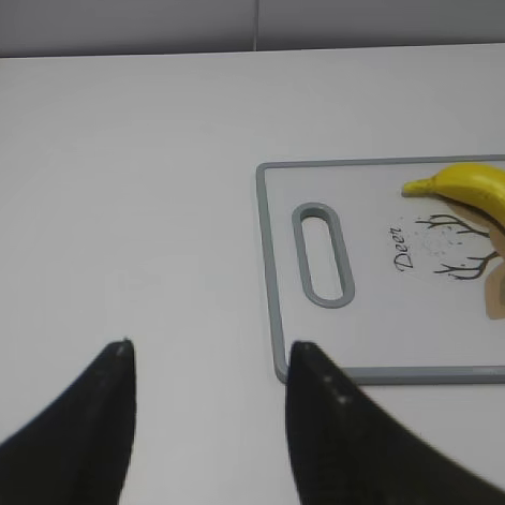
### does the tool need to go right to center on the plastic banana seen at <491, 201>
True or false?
True.

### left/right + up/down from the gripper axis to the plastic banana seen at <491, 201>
9.2 inches to the right and 1.9 inches down.

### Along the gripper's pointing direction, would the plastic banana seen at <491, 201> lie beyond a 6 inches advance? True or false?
True.

